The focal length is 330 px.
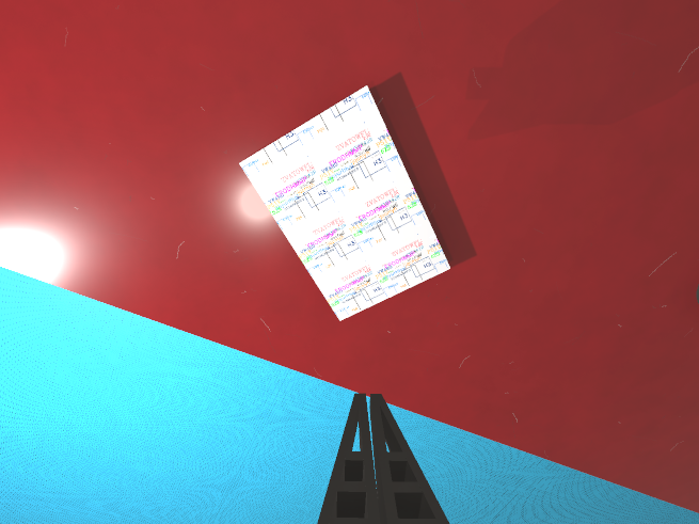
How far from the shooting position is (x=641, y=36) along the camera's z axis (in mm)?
306

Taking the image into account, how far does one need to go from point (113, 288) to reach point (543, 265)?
1.665ft

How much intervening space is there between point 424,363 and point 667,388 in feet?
1.134

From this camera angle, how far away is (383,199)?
33.4 cm

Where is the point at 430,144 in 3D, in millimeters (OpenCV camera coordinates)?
(81, -119, 334)

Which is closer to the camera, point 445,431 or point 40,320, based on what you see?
point 40,320

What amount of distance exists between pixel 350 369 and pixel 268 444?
1.341 meters

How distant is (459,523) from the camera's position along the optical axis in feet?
5.839

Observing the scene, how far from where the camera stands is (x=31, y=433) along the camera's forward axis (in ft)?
4.732

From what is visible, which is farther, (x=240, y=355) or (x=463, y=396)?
(x=240, y=355)

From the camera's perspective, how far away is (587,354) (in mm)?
442

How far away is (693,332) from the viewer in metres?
0.434

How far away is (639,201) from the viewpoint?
36.5 cm

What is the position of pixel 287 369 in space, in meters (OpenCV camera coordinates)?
(-0.259, 0.448, 1.354)

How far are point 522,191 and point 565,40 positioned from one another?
5.39 inches

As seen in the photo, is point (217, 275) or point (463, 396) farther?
point (463, 396)

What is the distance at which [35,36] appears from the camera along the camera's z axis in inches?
11.22

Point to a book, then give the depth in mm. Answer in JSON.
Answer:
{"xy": [348, 206], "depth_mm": 336}
